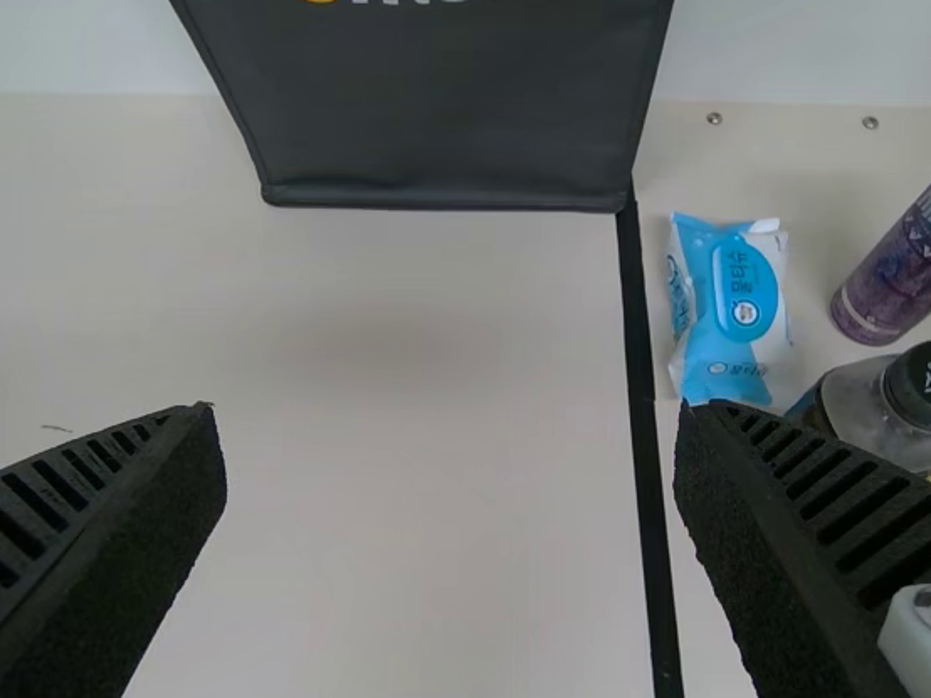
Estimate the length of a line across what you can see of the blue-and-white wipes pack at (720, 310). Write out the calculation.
Real span ≈ 7.7 cm
Opposite edges: (673, 311), (786, 309)
Span in pixels = √((786 - 673)² + (311 - 309)²) = 113 px
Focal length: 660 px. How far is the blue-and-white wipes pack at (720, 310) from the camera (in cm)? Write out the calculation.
Distance = focal length × real span / span in pixels = 660 × 7.7 / 113 = 45.0 cm
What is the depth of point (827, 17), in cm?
52.7
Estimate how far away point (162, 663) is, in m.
0.396
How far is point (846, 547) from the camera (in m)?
0.075
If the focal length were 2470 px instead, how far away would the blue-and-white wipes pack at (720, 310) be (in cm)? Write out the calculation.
Distance = focal length × real span / span in pixels = 2470 × 7.7 / 113 = 168.3 cm
